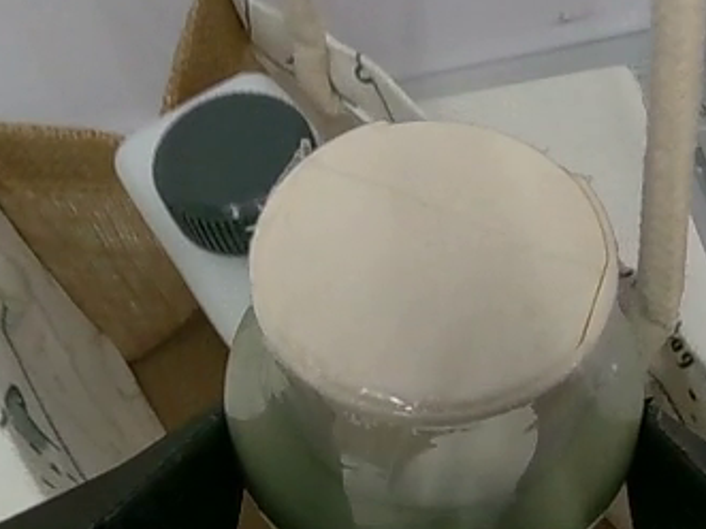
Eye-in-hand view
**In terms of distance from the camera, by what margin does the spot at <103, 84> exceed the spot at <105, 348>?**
The spot at <103, 84> is 112 mm farther back.

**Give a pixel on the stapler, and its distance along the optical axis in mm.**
I don't see a stapler.

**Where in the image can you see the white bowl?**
I can't answer that: there isn't a white bowl in the photo.

